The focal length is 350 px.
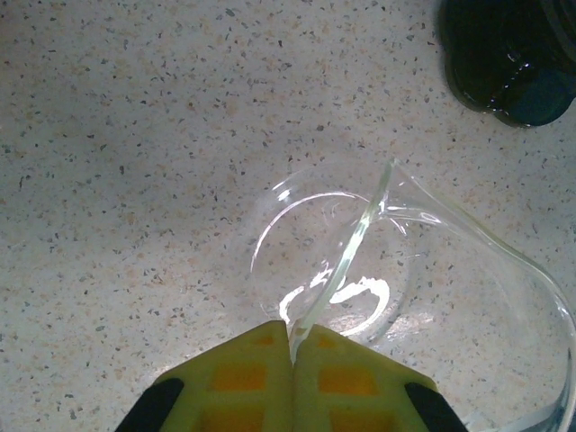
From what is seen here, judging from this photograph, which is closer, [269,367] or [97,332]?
[269,367]

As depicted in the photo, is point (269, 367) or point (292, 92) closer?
point (269, 367)

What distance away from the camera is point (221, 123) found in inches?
7.12

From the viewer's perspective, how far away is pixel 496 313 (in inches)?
8.06

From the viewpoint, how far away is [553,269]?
0.21m

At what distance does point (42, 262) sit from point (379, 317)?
17.9 cm

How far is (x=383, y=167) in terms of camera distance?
19.3 cm

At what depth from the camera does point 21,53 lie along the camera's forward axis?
167mm

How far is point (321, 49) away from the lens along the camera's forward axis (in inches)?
7.27

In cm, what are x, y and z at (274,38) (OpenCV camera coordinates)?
(-0.7, -9.2, 18.1)

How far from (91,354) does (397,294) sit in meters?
0.17

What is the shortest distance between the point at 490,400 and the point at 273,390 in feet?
0.69

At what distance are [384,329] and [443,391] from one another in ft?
0.18

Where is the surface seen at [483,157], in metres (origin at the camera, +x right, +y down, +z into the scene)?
(0.112, -0.033, 0.200)

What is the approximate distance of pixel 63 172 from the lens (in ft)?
0.57

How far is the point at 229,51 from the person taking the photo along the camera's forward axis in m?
0.18

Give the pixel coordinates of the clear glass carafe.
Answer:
[333,261]
